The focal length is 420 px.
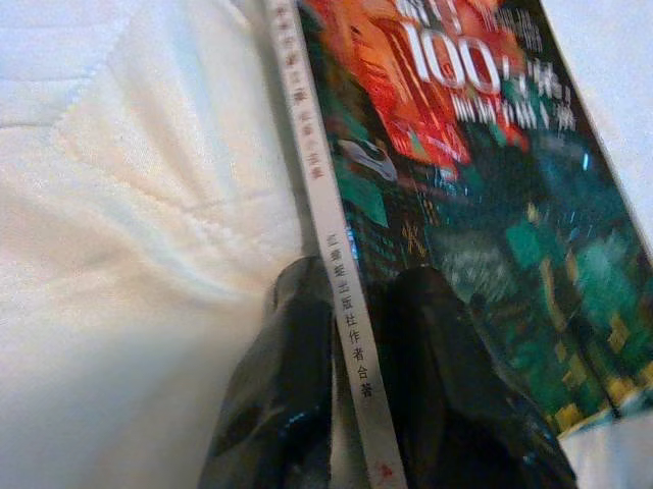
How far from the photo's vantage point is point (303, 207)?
0.353 ft

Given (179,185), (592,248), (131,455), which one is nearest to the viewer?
(131,455)

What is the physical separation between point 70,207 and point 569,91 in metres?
0.170

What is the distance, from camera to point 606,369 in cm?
11.6

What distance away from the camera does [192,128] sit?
4.29 inches

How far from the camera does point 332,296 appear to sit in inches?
3.45

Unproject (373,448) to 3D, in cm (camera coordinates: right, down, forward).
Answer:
(0.9, 4.0, 8.2)

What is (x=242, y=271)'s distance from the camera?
0.100 meters

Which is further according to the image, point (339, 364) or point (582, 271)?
point (582, 271)

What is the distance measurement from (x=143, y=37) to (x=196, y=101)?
0.024 meters

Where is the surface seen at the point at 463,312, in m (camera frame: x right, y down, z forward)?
(0.024, 0.011, 0.073)

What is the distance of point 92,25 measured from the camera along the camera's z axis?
108 mm

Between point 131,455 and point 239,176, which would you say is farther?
point 239,176

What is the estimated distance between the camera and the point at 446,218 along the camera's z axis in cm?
11.6

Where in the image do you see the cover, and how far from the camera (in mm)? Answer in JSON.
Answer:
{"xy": [480, 256], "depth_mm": 117}

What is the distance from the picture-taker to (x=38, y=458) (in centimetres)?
7.5

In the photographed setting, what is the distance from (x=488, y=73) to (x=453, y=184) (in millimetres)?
48

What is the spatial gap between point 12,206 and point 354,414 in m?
0.086
